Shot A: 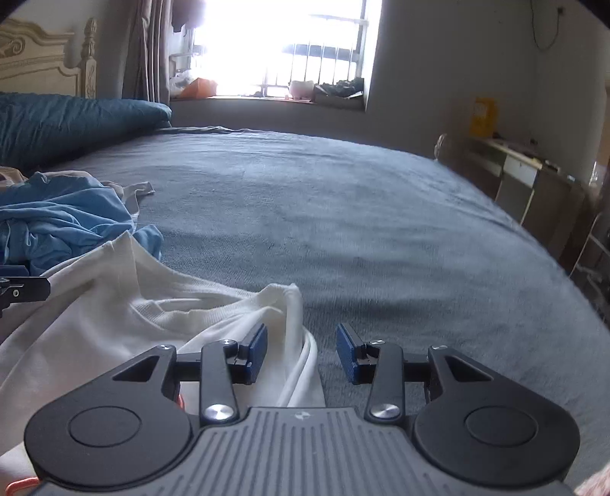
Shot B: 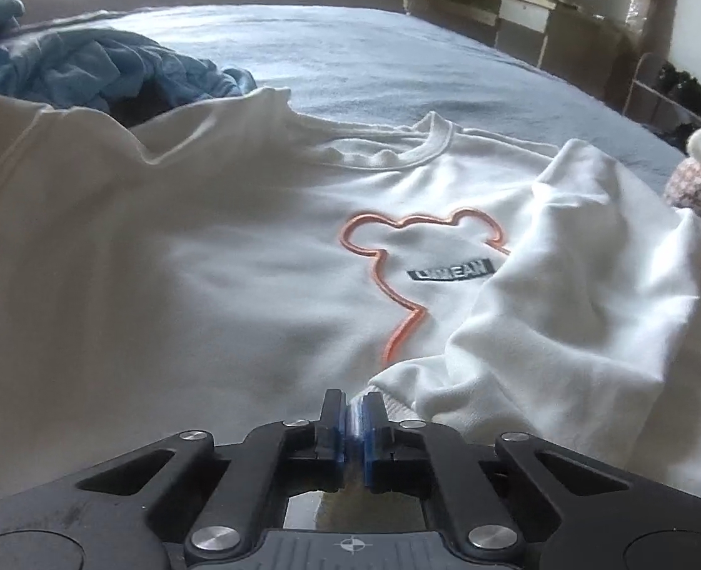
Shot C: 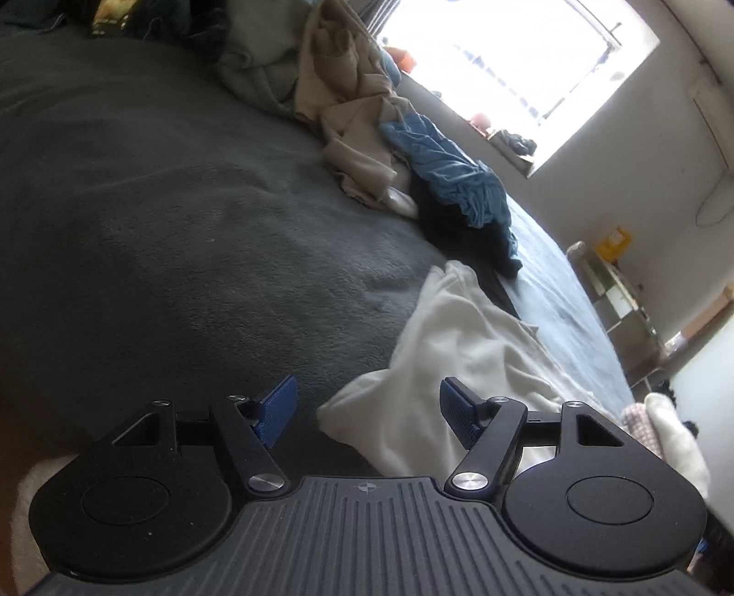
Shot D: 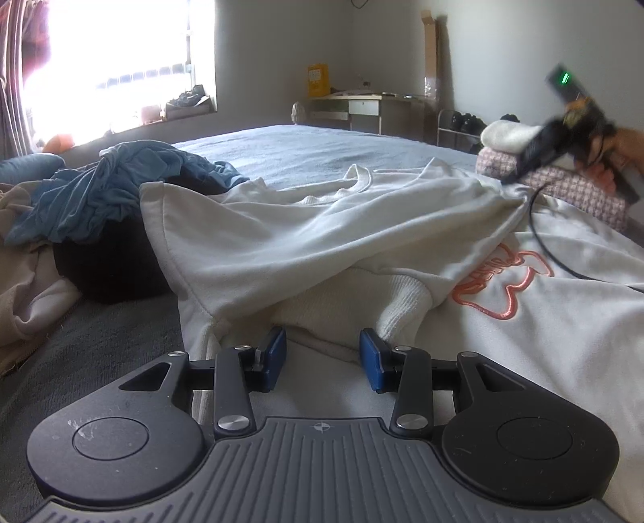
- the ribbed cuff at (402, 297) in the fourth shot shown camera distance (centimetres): 16.8
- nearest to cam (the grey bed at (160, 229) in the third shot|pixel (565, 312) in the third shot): grey bed at (160, 229) in the third shot
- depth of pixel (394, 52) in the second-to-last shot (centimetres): 189.4
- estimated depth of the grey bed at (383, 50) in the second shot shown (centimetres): 74.1
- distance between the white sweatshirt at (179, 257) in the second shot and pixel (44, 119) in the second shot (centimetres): 10.7
